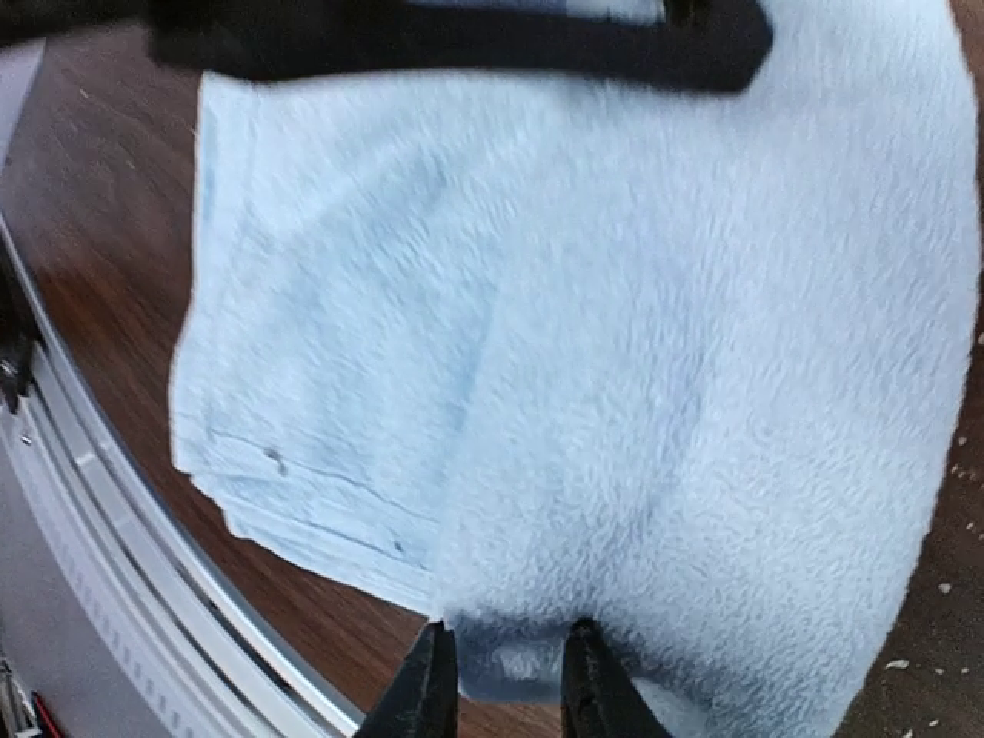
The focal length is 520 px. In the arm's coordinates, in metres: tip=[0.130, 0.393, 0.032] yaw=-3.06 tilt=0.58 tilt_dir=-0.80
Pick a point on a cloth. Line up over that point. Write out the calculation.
Cloth: at (541, 354)
Spot straight below the gripper: (508, 645)
Error right in the picture ~ 0.008 m
Error up in the picture ~ 0.057 m
Picture right, in the arm's axes = (cos(yaw), sin(yaw)) = (cos(-3.06), sin(-3.06)) = (-0.997, -0.082)
Picture up, in the arm's axes = (-sin(yaw), cos(yaw)) = (0.082, -0.997)
Move = error right * picture right + error up * picture up = 0.008 * (-0.997, -0.082) + 0.057 * (0.082, -0.997) = (-0.003, -0.057) m
New position = tip + move = (0.130, 0.393) + (-0.003, -0.057) = (0.127, 0.336) m
Length of the move = sqrt((-0.003)**2 + (-0.057)**2) = 0.057 m
Lined up before the move (within 0.02 m)? 0.057 >= 0.02, so no
